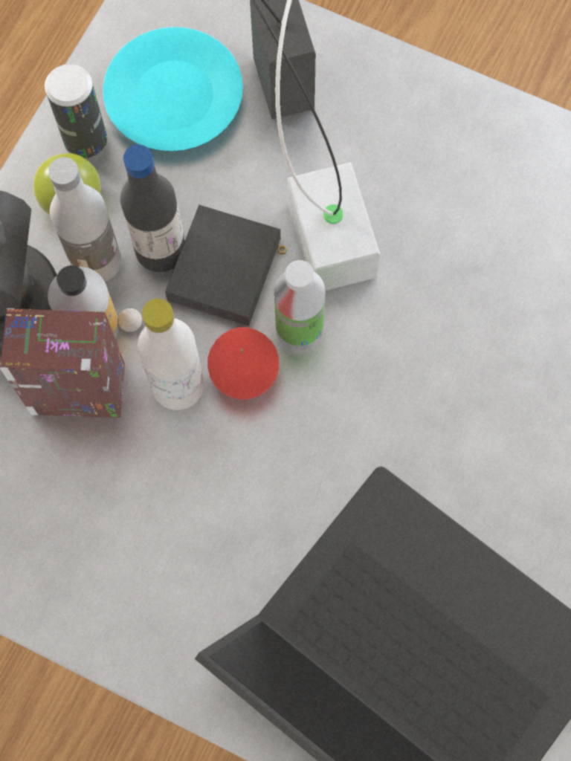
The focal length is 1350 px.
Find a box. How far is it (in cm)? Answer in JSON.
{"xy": [63, 363], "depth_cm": 137.1}
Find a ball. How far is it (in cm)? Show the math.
Location: (129, 319)
Opposite edges: (130, 308), (130, 331)
Size in the image = 331 - 308 = 23 px
Physical size ~ 2.6 cm
Distance from the camera = focal length * physical size / size in the image = 1350 * 2.6 / 23 = 152.6 cm
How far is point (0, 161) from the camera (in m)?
2.366
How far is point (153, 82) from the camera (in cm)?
165.4
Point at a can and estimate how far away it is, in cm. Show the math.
Location: (76, 110)
Opposite edges: (55, 118), (97, 104)
Size in the image = sqrt((97 - 55)**2 + (118 - 104)**2) = 44 px
Physical size ~ 5.1 cm
Distance from the camera = focal length * physical size / size in the image = 1350 * 5.1 / 44 = 156.5 cm
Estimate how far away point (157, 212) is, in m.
1.442
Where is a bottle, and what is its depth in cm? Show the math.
Location: (299, 306)
Opposite edges: (274, 305), (324, 305)
Size in the image = 324 - 274 = 50 px
Physical size ~ 5.3 cm
Distance from the camera = focal length * physical size / size in the image = 1350 * 5.3 / 50 = 143.1 cm
